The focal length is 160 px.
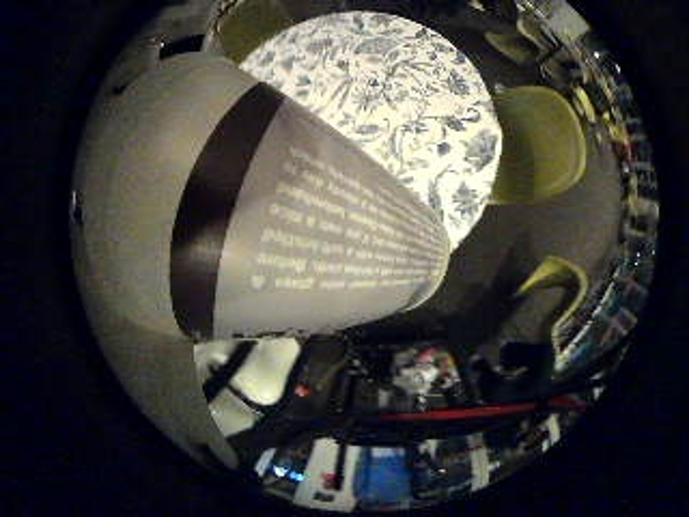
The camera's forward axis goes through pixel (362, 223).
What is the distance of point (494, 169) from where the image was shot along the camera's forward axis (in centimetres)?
31.9

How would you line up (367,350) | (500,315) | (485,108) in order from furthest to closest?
(500,315) > (367,350) > (485,108)

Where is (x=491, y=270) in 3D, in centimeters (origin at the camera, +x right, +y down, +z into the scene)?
(110.4, 46.3, 114.4)

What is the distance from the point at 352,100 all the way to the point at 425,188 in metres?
0.274

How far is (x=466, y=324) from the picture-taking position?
4.000 feet

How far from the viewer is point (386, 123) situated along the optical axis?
335 millimetres

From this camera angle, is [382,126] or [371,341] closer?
[382,126]

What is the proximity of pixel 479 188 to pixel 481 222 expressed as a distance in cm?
101.4

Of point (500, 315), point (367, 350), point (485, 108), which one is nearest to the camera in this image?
point (485, 108)

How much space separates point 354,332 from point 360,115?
153.5 cm

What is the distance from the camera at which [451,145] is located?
0.326m

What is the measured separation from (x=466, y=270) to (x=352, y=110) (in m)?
1.377

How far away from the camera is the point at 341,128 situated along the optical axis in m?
0.347

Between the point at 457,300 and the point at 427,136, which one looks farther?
the point at 457,300

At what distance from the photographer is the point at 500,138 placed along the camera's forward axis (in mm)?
308

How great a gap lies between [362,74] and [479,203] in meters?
0.431

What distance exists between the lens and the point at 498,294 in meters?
1.157

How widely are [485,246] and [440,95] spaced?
49.60 inches

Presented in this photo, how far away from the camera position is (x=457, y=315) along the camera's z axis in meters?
1.218

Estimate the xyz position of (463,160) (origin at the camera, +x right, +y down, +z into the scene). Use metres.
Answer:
(0.227, -0.131, 0.326)

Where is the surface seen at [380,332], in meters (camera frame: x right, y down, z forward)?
(0.133, 1.057, 1.283)

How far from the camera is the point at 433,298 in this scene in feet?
3.989

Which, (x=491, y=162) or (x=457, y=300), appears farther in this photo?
(x=457, y=300)
